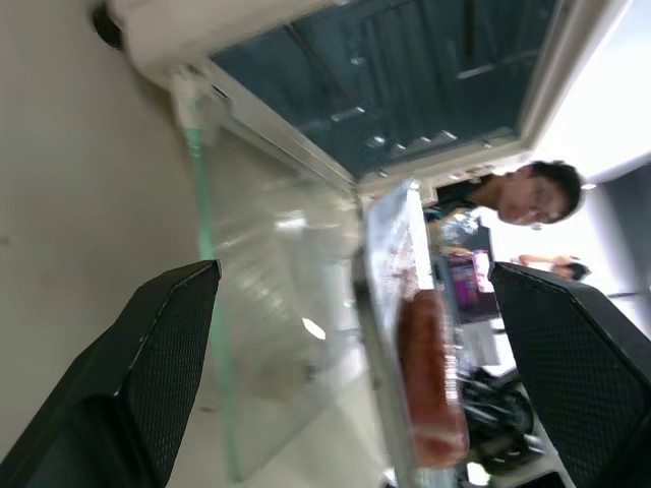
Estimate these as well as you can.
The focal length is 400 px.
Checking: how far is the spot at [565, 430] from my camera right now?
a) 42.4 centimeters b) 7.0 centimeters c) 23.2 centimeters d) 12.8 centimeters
b
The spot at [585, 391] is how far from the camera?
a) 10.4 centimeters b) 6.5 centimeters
b
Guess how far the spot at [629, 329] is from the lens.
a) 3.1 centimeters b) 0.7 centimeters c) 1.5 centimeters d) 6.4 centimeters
d
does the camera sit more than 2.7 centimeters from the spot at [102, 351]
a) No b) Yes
b
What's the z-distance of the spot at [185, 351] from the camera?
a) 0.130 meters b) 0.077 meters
b
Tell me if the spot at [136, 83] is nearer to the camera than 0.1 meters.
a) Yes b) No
b
